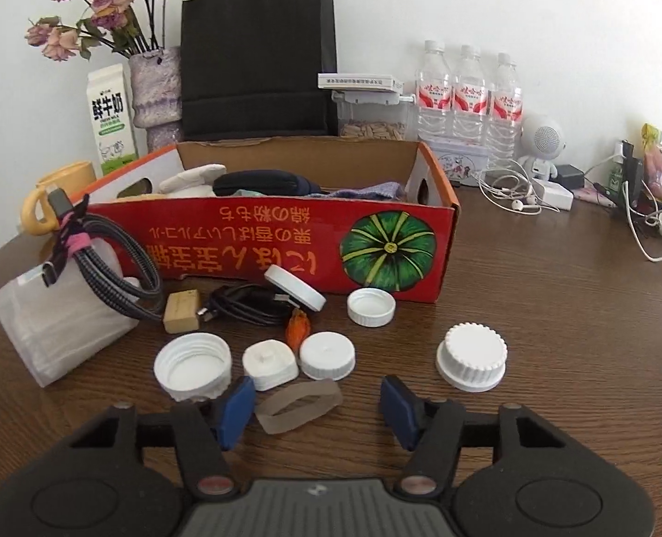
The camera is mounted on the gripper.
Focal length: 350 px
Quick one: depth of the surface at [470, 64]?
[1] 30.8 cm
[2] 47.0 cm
2
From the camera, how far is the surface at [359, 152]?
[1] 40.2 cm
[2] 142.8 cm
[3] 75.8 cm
1
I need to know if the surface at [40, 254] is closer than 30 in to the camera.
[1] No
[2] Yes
2
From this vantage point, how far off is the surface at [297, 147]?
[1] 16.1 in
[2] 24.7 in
1
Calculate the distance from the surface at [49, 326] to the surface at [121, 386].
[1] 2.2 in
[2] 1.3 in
1
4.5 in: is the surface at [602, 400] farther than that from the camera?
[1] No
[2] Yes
2
